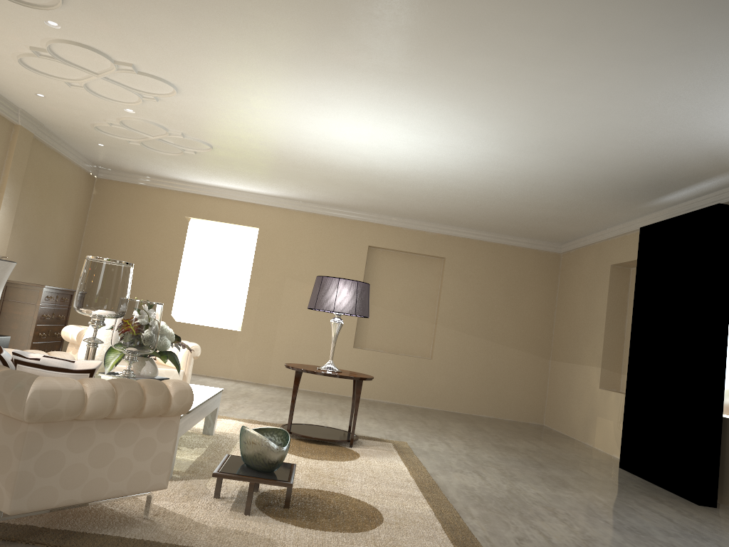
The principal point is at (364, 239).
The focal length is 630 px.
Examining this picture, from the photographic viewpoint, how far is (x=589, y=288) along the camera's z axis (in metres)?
7.36

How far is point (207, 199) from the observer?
818 cm

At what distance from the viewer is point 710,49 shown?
296 cm

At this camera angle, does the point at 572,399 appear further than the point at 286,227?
No

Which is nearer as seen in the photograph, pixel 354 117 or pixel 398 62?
pixel 398 62

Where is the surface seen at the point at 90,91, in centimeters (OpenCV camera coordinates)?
(-216, -117, 496)

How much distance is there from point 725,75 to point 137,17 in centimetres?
315

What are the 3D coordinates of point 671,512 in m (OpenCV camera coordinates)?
(1.94, 1.72, 3.98)

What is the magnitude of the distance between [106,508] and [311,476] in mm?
1245

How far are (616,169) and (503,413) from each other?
4.20 metres

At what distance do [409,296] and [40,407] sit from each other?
6706mm

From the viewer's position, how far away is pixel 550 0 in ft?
9.05

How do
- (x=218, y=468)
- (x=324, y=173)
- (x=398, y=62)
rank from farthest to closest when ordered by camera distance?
(x=324, y=173), (x=398, y=62), (x=218, y=468)

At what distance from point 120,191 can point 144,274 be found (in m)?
1.13

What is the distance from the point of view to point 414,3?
9.69 feet

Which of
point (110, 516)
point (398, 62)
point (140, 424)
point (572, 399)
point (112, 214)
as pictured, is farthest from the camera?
point (112, 214)

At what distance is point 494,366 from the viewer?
815 centimetres

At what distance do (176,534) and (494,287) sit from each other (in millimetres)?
6487

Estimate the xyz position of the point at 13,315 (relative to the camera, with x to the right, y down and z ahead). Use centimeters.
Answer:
(-337, 72, 605)

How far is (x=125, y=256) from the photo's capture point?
315 inches

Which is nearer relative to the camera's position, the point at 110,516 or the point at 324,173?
the point at 110,516

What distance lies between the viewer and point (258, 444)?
2.70 metres

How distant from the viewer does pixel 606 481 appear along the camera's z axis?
4712 mm
